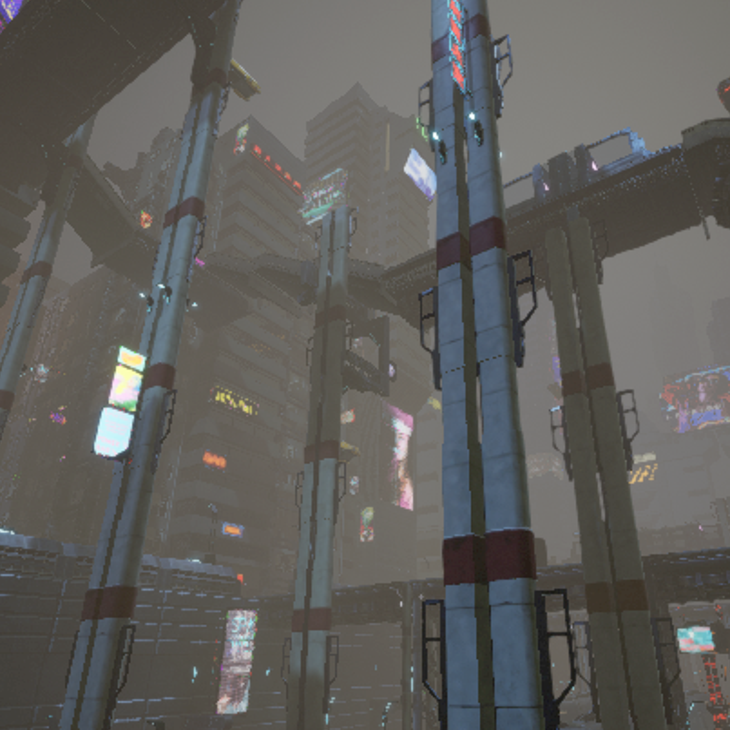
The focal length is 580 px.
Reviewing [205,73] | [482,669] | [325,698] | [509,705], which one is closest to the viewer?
[509,705]

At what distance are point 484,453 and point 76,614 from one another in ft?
92.1

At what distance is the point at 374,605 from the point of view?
3507 centimetres

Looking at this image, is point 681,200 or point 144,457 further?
point 681,200

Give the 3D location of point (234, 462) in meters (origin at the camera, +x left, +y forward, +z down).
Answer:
(11.85, 55.62, 9.48)

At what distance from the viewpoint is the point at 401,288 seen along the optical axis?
37020mm

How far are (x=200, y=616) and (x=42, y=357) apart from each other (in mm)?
41871

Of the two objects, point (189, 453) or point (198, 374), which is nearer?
point (189, 453)

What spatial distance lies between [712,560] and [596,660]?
9242mm

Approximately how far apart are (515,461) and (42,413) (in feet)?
197

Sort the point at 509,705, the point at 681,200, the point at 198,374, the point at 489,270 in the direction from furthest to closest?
the point at 198,374 > the point at 681,200 > the point at 489,270 > the point at 509,705

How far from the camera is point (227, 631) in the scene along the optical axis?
38438 millimetres

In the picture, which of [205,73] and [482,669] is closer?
[482,669]

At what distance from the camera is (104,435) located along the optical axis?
2326 cm

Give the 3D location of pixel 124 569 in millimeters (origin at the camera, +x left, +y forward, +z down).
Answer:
(8526, 21474, 7496)

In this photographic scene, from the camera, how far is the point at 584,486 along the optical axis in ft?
73.1

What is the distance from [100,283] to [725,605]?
6921 cm

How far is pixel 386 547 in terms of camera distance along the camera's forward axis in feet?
237

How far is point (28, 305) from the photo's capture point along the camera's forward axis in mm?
38389

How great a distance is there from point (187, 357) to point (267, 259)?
17.0 metres

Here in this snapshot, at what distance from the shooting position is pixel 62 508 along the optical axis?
50.2m

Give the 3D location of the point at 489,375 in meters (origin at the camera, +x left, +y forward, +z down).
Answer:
(-3.29, 14.68, 0.33)

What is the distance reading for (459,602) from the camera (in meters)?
12.6
